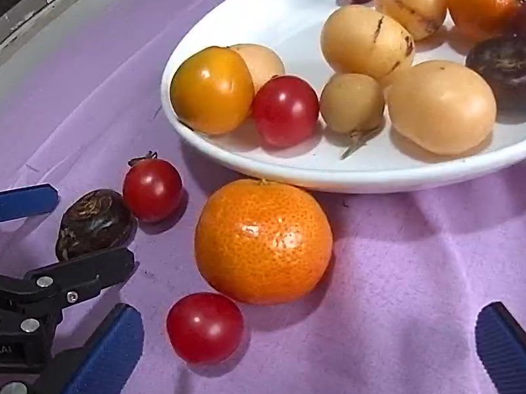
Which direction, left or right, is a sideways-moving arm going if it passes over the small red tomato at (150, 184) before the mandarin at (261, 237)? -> right
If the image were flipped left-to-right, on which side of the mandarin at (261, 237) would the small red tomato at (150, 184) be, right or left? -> right
